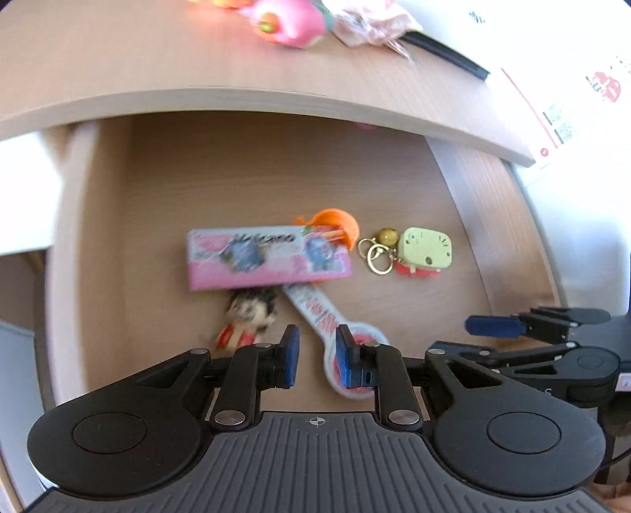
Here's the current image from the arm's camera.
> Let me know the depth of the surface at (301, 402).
0.207 m
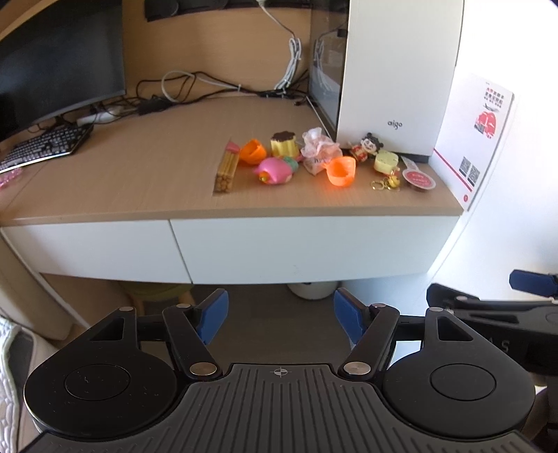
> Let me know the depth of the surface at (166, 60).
0.571 m
